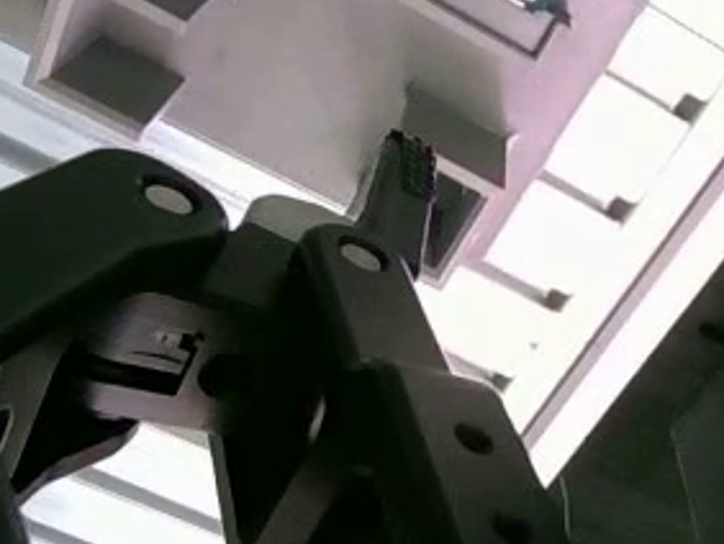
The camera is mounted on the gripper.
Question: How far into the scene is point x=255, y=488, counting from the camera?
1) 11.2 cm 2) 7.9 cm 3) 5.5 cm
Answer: 1

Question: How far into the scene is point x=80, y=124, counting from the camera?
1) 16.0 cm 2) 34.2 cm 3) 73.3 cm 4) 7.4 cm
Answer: 2

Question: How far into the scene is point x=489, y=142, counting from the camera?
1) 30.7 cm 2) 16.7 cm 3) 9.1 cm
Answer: 1

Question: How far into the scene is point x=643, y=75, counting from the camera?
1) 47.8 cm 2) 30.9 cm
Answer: 2

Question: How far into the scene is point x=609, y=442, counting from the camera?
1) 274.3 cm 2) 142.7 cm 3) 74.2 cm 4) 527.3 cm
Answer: 2

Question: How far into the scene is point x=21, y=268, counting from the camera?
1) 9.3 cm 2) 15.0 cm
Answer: 1

